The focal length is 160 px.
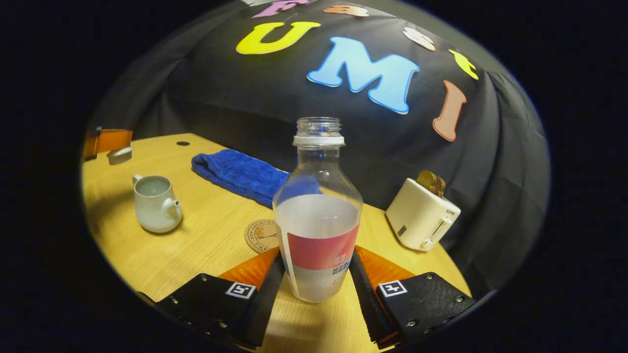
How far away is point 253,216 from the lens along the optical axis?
0.241 metres

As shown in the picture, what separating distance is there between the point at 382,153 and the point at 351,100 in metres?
0.217

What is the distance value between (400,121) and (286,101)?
378 mm

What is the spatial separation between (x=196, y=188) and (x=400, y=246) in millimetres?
458

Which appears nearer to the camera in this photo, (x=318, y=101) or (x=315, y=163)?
(x=315, y=163)

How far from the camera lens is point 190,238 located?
0.141 meters

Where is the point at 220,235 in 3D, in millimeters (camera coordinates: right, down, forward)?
(-130, 84, 174)

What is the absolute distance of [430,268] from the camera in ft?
0.712

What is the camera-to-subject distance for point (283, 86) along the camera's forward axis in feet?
1.405

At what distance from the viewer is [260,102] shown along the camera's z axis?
0.455 m

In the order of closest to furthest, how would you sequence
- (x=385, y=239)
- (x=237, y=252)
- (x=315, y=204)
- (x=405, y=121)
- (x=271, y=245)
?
(x=315, y=204)
(x=237, y=252)
(x=271, y=245)
(x=385, y=239)
(x=405, y=121)

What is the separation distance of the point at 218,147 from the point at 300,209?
60.2 cm

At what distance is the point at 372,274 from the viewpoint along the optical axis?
81mm

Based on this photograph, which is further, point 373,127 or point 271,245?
point 373,127

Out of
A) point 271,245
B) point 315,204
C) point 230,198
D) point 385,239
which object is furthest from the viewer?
point 385,239

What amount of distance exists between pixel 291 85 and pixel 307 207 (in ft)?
1.699

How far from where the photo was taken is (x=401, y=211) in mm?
361

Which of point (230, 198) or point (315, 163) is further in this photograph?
point (230, 198)

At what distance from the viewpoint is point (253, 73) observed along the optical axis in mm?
419

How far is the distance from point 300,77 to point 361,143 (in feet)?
1.067

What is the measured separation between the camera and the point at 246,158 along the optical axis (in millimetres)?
426

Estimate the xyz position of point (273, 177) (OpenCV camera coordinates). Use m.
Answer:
(-0.095, -0.009, 0.342)

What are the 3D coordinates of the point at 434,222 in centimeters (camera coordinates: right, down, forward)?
(25.2, 9.9, 24.8)
